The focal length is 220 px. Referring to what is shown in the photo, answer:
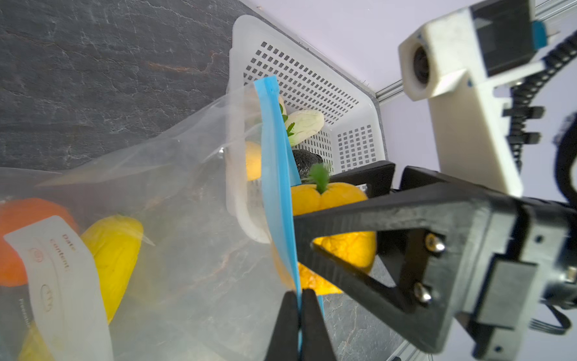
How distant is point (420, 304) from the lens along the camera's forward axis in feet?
0.29

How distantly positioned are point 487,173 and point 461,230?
47 millimetres

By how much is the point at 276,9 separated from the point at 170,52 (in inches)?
11.19

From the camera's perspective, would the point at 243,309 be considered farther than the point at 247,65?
No

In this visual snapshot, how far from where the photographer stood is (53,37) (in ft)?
0.76

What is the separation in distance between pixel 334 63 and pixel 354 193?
0.63 meters

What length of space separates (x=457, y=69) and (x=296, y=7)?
1.628 feet

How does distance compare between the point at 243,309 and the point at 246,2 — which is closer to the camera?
the point at 243,309

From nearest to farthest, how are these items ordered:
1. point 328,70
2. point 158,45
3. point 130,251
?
point 130,251 → point 158,45 → point 328,70

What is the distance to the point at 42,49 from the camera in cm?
22.4

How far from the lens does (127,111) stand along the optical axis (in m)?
0.26

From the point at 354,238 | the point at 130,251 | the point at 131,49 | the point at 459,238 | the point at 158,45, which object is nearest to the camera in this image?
the point at 459,238

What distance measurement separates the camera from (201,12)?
1.165 feet

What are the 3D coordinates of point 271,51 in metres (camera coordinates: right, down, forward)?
(-0.024, -0.175, 0.320)

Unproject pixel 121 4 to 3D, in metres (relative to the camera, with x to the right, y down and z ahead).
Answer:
(-0.209, -0.207, 0.280)

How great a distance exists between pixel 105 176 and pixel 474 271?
30.9 centimetres

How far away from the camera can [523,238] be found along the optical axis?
78 mm

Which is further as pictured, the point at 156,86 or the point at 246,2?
the point at 246,2

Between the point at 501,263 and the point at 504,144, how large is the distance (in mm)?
51

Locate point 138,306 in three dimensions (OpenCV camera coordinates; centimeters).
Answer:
(-15.7, 12.3, 23.4)

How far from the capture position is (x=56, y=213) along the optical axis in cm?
20.7

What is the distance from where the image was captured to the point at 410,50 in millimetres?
114

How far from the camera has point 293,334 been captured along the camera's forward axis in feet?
0.23
